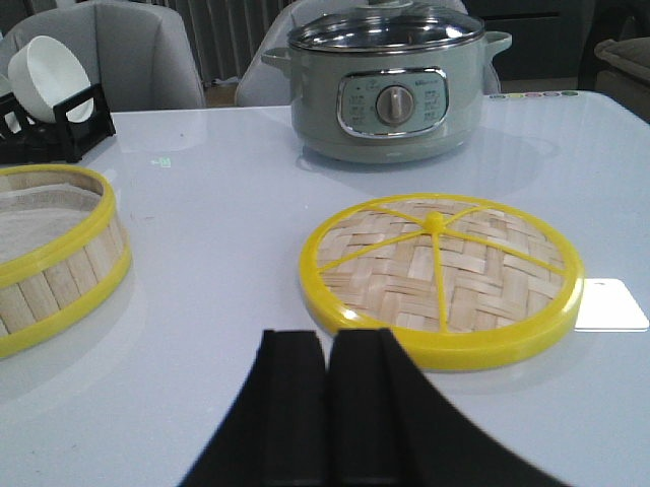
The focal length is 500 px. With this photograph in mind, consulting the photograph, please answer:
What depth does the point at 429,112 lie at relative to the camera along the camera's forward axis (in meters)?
0.541

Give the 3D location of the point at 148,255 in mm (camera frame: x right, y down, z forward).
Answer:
(-161, 22, 467)

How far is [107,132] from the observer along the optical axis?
761mm

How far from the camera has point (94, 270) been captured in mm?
398

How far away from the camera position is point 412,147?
22.16 inches

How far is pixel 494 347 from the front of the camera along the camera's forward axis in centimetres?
31.2

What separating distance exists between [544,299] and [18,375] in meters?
0.362

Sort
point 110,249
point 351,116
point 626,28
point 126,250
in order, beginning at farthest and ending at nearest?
point 626,28
point 351,116
point 126,250
point 110,249

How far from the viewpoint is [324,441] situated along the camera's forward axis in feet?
0.261

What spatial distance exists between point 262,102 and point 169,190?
0.377 m

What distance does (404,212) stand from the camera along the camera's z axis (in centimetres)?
43.8

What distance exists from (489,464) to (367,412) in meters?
0.023

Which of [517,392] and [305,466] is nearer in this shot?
[305,466]

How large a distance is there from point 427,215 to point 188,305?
203mm

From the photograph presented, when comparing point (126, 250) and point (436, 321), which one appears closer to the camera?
point (436, 321)

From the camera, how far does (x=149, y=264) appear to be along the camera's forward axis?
45.3 centimetres

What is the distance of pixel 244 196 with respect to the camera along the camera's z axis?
562 millimetres

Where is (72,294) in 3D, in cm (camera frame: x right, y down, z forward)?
(-18.9, 4.8, 38.2)

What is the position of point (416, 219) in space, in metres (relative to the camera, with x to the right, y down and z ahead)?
(0.079, -0.010, 0.414)

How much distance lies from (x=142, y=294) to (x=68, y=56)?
470 millimetres

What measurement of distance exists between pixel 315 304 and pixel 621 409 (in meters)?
0.198

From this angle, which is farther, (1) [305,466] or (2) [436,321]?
(2) [436,321]

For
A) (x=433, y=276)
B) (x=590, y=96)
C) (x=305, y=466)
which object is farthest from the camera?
(x=590, y=96)
